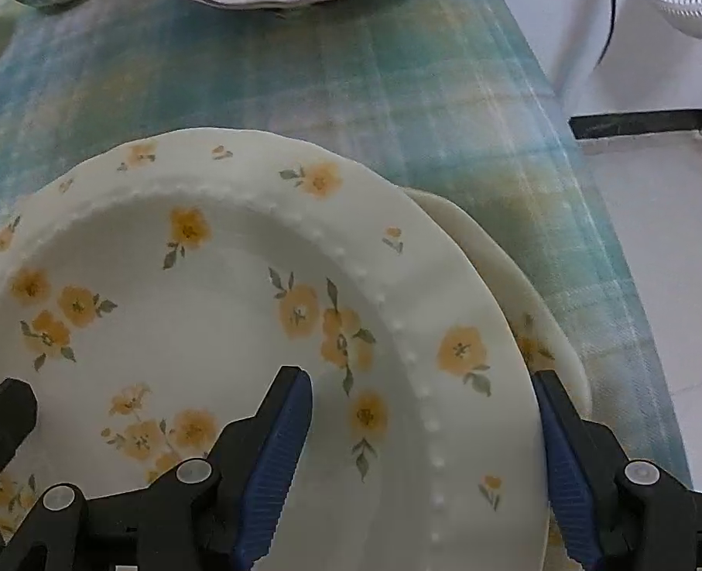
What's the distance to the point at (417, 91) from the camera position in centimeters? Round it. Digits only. 22
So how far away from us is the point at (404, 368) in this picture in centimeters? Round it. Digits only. 11
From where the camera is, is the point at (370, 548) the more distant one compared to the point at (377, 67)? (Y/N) N
